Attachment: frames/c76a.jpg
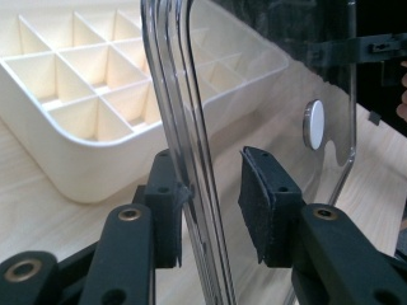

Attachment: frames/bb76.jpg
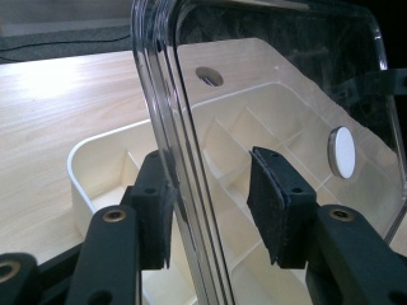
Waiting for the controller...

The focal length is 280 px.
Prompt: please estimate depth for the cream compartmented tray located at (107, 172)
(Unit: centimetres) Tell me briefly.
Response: 23.9 cm from the camera.

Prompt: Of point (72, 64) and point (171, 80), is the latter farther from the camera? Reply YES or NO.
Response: NO

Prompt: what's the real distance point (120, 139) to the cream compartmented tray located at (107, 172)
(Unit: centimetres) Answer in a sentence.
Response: I get 4.1 cm.

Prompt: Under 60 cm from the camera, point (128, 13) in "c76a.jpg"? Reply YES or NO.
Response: YES

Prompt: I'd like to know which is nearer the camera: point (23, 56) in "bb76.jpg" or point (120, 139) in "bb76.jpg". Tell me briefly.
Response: Point (120, 139) in "bb76.jpg", by the look of it.

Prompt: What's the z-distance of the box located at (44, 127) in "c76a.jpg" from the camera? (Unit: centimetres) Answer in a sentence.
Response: I'd estimate 15.7 cm.

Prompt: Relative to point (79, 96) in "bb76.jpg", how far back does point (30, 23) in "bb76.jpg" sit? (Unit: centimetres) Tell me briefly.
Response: 100.1 cm, approximately.

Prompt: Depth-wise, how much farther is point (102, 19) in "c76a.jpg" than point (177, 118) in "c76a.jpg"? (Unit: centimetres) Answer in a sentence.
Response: Point (102, 19) in "c76a.jpg" is 23.9 cm farther back.

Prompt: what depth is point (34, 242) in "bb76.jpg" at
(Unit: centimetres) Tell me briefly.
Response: 20.7 cm, roughly.

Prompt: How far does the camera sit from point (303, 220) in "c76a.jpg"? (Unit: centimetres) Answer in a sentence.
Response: The camera is 7.2 cm from point (303, 220) in "c76a.jpg".

